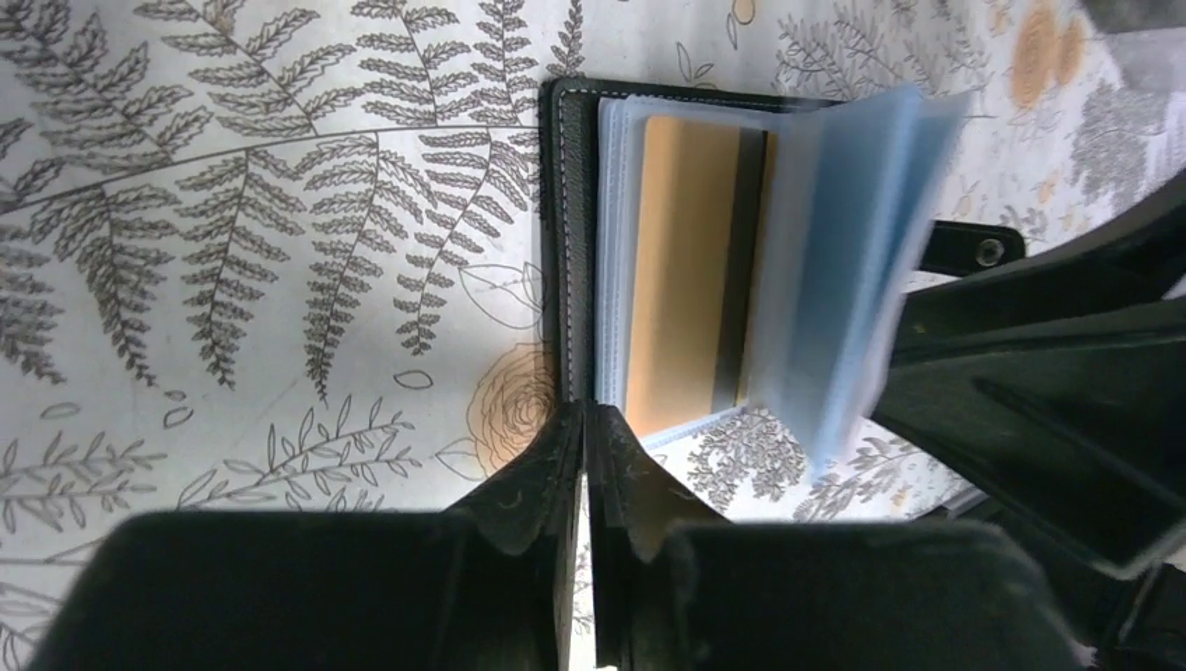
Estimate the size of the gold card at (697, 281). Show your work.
Physical size: about 9.0 cm
Edge pixels: (685, 422), (711, 124)
Size in pixels = sqrt((711 - 685)^2 + (422 - 124)^2) = 299 px
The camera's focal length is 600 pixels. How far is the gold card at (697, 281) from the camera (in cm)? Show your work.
Distance from the camera = focal length * physical size / size in pixels = 600 * 9.0 / 299 = 18.1 cm
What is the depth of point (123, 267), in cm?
10.4
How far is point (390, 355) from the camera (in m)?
0.135
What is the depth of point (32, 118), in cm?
9.3
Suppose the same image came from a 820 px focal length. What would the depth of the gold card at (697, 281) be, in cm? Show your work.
Distance from the camera = focal length * physical size / size in pixels = 820 * 9.0 / 299 = 24.7 cm
